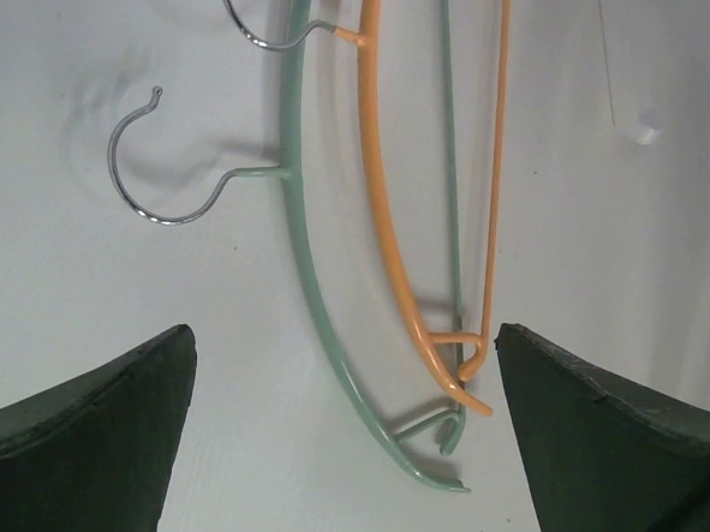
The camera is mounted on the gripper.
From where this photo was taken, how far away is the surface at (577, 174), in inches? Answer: 15.7
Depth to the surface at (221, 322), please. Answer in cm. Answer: 24.0
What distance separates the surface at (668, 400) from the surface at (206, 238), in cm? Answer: 19.2
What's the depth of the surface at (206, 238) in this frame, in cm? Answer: 23.3
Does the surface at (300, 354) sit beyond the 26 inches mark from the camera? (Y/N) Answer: N.
